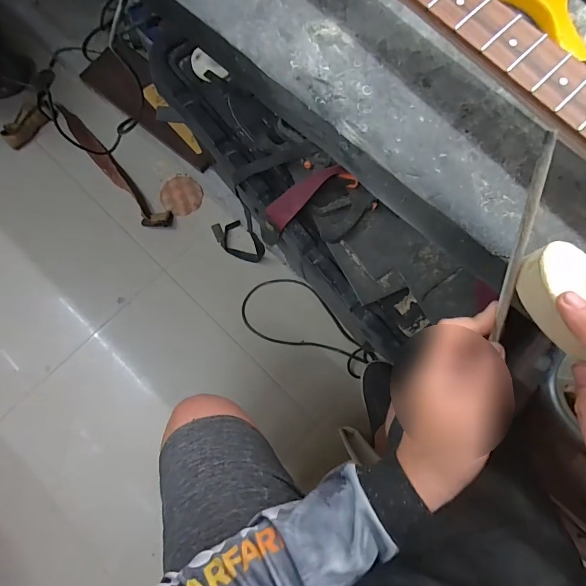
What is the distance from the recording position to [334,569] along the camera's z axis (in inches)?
11.81

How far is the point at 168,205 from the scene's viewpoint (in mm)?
1146

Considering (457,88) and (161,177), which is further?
(161,177)

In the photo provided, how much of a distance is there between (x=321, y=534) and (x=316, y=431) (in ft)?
2.335

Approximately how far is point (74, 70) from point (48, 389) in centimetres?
102.5

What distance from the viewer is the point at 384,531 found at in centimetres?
30.2

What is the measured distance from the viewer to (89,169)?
117.2 centimetres

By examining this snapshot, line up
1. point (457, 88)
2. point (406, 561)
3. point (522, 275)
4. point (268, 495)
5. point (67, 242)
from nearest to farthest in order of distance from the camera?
point (522, 275) < point (457, 88) < point (406, 561) < point (268, 495) < point (67, 242)

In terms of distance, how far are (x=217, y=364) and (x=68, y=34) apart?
4.314ft

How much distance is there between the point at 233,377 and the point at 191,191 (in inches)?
22.35

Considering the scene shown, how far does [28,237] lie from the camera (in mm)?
1239

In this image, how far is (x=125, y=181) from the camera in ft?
3.811

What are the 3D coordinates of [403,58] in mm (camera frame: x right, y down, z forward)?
(102, -217, 351)

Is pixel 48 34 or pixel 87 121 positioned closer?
pixel 87 121

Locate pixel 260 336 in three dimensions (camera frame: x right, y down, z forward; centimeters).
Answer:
(-9.0, 12.3, 106.8)

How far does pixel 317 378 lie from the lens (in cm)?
103.1

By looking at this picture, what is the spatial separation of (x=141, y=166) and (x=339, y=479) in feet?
3.625

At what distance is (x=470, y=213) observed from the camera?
31.6 cm

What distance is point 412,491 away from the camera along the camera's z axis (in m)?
0.307

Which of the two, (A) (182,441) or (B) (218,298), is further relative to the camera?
(B) (218,298)

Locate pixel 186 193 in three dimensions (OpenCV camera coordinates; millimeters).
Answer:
(-321, -301, 1145)

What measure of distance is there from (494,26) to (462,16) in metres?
0.026

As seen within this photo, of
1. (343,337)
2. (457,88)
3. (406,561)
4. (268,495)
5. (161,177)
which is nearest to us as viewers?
(457,88)
